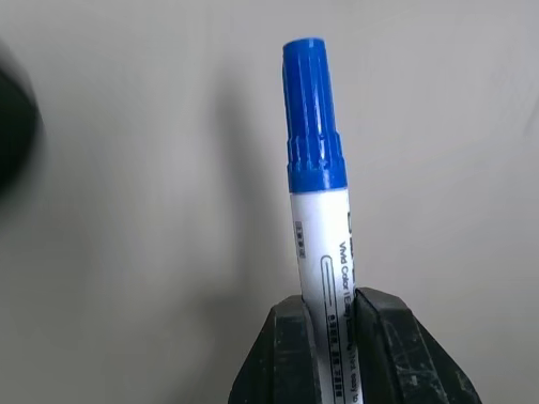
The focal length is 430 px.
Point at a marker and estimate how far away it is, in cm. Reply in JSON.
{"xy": [318, 180], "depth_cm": 9.0}
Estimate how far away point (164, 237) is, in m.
0.131
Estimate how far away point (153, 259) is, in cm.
13.0
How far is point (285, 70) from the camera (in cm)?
9.2
